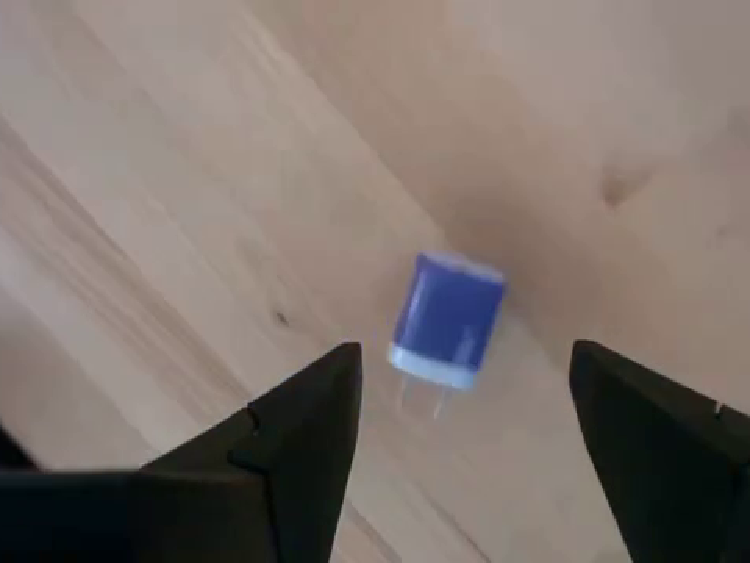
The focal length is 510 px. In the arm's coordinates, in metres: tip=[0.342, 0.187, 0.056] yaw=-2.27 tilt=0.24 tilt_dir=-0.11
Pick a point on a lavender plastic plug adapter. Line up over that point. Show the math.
Lavender plastic plug adapter: at (450, 319)
Going straight down, the gripper lands at: (480, 324)
Gap right in the picture ≈ -0.009 m
Gap up in the picture ≈ 0.001 m
Picture right, in the arm's axes = (cos(yaw), sin(yaw)) = (cos(-2.27), sin(-2.27)) = (-0.644, -0.765)
Picture up, in the arm's axes = (-sin(yaw), cos(yaw)) = (0.765, -0.644)
Move = gap right * picture right + gap up * picture up = -0.009 * (-0.644, -0.765) + 0.001 * (0.765, -0.644) = (0.007, 0.006) m
Target = tip + move = (0.342, 0.187) + (0.007, 0.006) = (0.349, 0.193) m
Length of the move = sqrt(0.007^2 + 0.006^2) = 0.009 m
Lined up to begin with (within 0.02 m)? 0.009 < 0.02, so yes
